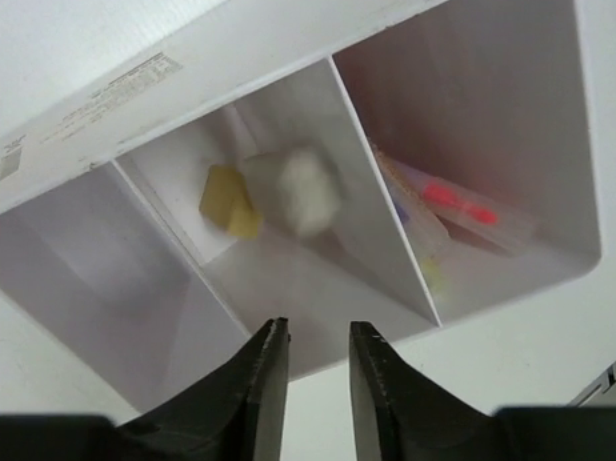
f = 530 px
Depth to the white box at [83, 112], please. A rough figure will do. 165 millimetres.
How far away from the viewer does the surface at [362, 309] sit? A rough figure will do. 181 millimetres.
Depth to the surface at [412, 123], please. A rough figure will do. 191 millimetres.
